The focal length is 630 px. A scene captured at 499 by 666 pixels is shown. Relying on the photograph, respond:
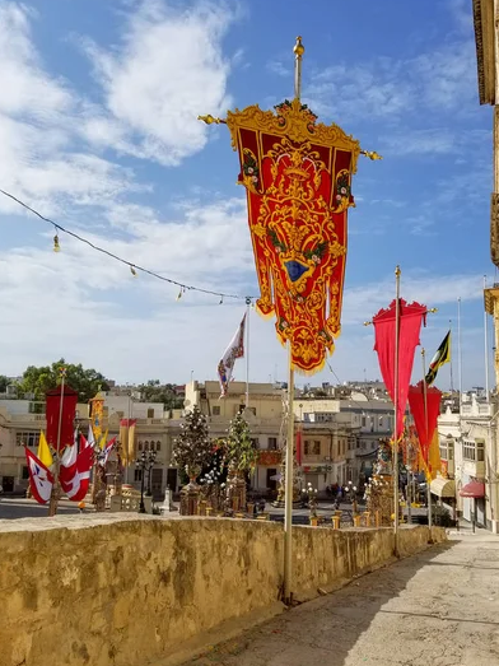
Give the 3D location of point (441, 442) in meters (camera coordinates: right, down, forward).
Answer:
(19.81, 11.31, 64.69)

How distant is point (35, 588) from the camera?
163 inches

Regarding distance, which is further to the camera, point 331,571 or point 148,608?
point 331,571

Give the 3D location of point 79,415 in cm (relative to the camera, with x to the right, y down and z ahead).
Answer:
(-1892, 921, 7054)

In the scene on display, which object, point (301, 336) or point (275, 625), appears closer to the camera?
point (275, 625)

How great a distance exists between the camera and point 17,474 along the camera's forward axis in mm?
63408

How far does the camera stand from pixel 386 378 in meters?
16.7

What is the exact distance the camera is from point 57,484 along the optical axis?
2820 cm

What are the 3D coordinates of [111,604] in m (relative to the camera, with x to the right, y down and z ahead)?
(-1.05, 2.05, 4.79)

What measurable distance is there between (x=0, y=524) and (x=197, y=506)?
3162 centimetres

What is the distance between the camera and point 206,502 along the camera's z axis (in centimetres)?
3654

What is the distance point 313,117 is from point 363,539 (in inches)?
327

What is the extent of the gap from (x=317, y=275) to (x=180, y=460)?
4424 cm

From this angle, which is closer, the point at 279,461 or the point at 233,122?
the point at 233,122

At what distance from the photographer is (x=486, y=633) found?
7.16 metres

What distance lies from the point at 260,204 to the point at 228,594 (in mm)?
5100

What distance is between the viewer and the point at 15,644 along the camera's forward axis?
3931mm

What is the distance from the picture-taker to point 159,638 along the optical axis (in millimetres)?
5308

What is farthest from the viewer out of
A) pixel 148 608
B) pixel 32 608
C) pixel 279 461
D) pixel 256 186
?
pixel 279 461

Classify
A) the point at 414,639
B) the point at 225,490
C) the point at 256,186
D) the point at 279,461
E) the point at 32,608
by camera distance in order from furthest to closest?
the point at 279,461 → the point at 225,490 → the point at 256,186 → the point at 414,639 → the point at 32,608

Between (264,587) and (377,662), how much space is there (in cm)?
217

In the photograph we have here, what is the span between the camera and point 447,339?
84.8 ft

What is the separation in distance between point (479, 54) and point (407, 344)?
7.34 meters
